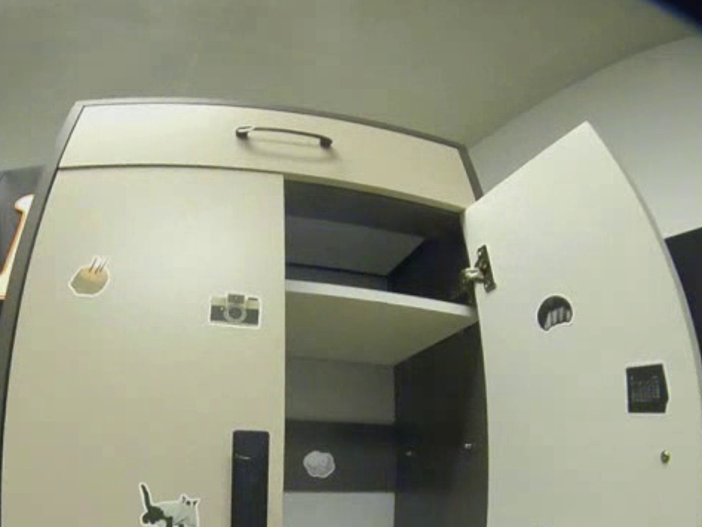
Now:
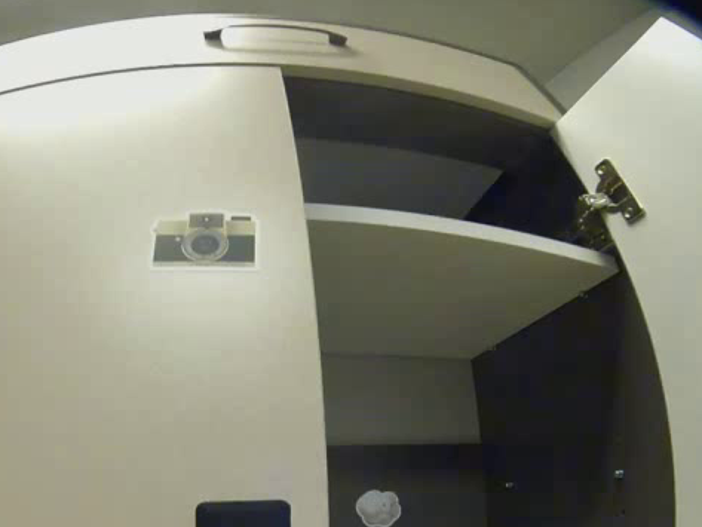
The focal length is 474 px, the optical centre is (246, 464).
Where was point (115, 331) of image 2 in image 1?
[190, 357]
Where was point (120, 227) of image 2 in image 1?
[187, 294]
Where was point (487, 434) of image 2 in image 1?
[398, 417]
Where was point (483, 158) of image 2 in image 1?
[412, 231]
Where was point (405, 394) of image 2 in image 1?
[344, 387]
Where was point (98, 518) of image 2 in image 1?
[180, 441]
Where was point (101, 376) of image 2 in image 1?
[183, 377]
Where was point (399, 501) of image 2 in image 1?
[334, 459]
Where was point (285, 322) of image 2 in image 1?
[268, 358]
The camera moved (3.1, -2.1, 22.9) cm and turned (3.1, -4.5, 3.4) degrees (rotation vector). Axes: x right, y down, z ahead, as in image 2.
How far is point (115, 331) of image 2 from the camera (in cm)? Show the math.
Same point in image 1: (190, 357)
Lens distortion: too large to triangulate
Depth ≈ 18.0 cm
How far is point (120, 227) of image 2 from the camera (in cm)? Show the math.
Same point in image 1: (187, 294)
Lens distortion: too large to triangulate
Depth ≈ 18.6 cm
